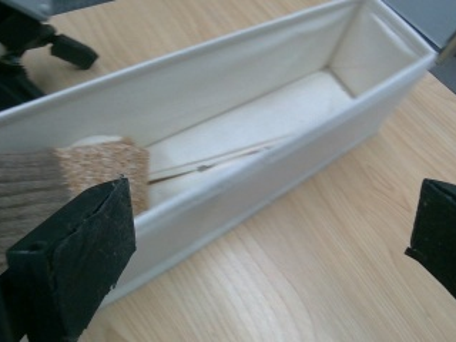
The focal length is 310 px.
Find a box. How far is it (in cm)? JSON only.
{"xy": [251, 106], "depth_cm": 32.7}
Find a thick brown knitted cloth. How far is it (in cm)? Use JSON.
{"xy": [7, 188], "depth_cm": 17.7}
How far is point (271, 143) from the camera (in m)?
0.307
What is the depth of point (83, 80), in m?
0.325
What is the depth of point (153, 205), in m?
0.262
